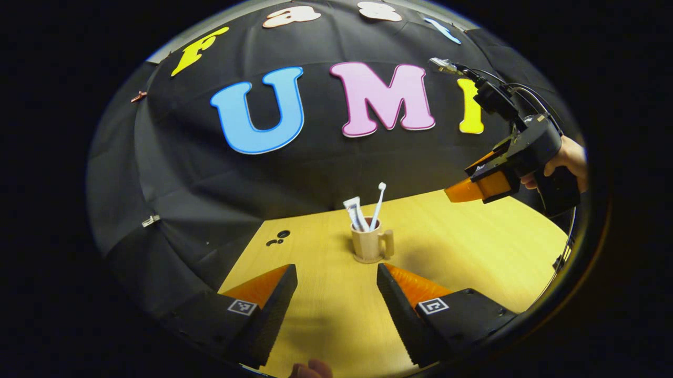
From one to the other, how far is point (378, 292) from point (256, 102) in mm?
691

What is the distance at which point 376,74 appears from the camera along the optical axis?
41.5cm

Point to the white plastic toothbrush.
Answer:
(376, 206)

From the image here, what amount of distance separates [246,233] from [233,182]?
268 mm

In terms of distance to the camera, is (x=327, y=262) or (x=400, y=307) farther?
(x=327, y=262)

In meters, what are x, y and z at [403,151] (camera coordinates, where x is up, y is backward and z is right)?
(0.164, -0.564, 0.249)

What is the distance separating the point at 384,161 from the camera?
582mm

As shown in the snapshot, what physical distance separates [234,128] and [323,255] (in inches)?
21.39

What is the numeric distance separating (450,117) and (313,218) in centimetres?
74.7

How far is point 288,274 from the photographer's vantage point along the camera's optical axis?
124 millimetres

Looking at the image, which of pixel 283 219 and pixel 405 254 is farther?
pixel 283 219

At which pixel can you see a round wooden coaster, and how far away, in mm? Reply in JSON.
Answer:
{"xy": [369, 259], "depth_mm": 401}

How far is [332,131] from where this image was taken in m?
0.508

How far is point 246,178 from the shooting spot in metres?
0.555

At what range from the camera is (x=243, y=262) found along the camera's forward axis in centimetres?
43.6

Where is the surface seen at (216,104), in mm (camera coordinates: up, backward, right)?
(350, -408, -422)

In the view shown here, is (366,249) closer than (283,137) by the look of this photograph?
Yes

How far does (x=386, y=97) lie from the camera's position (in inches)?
17.97

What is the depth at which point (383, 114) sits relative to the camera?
1.598 ft
